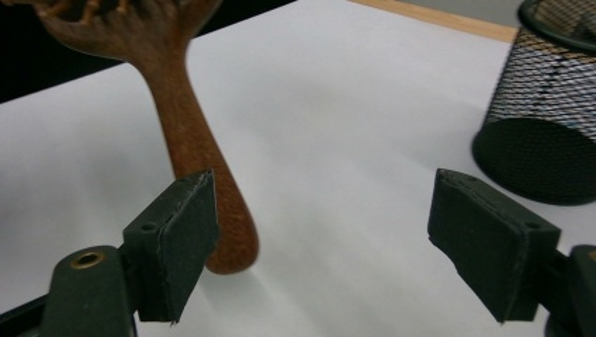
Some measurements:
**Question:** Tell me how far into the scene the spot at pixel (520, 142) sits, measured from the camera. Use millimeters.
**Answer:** Around 181 mm

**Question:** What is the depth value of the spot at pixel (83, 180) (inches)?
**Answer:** Around 9.6 in

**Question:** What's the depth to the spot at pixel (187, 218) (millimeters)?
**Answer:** Around 75 mm

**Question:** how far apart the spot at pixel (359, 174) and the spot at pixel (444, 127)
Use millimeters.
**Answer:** Around 90 mm

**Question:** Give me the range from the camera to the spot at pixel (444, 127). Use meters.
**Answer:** Around 0.251 m

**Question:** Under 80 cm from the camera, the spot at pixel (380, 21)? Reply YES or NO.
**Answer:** YES

